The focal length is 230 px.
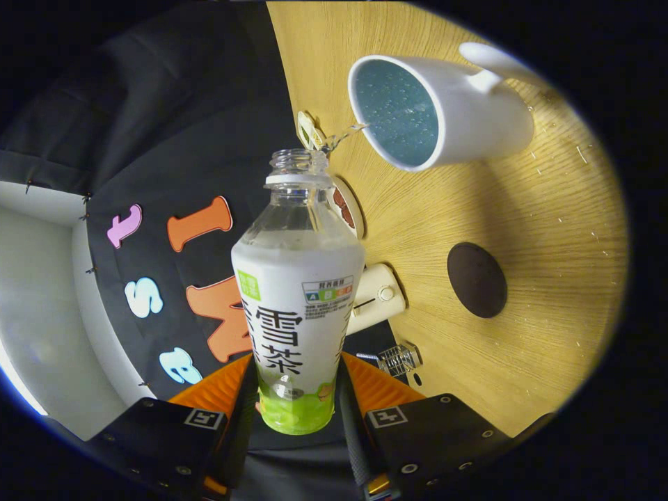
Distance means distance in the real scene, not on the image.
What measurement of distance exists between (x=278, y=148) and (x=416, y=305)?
77.4cm

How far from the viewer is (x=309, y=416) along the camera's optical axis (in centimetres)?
10.7

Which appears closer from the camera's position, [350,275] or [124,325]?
[350,275]

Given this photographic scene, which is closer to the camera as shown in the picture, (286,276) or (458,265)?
(286,276)

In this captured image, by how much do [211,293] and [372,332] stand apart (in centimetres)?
59.1

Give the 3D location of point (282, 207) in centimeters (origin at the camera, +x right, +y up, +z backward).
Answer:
(-2.1, 2.0, -9.0)

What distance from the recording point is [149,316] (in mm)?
722

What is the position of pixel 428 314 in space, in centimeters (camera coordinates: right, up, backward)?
(16.4, -11.9, -34.8)

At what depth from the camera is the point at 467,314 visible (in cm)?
23.1

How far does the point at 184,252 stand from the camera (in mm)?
740

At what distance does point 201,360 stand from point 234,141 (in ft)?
3.484

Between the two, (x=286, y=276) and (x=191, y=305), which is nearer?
(x=286, y=276)

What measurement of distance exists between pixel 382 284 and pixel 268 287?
1.220ft

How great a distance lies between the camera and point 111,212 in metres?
0.768

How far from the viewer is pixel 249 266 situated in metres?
0.079

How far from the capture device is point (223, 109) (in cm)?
79.3

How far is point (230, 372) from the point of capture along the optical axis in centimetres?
10.3

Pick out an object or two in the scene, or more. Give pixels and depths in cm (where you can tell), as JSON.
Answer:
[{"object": "bottle", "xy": [297, 292], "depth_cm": 8.0}, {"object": "cup", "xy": [437, 111]}]
